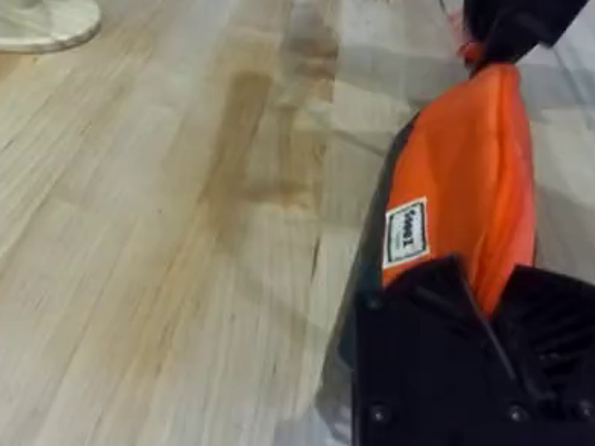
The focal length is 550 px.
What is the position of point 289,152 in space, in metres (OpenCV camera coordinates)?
(-0.004, -0.044, 0.347)

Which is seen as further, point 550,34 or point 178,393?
point 550,34

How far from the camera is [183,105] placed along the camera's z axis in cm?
36.2

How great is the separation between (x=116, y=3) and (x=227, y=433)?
0.35 metres

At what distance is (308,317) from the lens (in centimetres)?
26.1

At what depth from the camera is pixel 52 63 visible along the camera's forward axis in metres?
0.37

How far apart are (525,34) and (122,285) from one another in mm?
262

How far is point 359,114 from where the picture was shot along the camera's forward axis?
393 mm

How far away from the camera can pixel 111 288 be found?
0.26 m

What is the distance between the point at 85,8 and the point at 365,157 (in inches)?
9.09

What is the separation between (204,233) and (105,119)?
0.11 metres

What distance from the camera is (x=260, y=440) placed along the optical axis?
216 mm

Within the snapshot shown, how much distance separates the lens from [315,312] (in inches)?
10.36

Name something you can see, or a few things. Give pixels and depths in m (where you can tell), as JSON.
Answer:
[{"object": "fabric", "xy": [470, 174]}, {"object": "disc", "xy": [20, 14], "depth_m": 0.387}]

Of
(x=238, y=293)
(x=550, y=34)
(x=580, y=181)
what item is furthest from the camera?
(x=580, y=181)

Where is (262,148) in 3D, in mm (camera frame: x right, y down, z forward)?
(-21, -46, 346)

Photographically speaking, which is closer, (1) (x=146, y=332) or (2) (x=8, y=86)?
(1) (x=146, y=332)

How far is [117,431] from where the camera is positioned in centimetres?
21.1
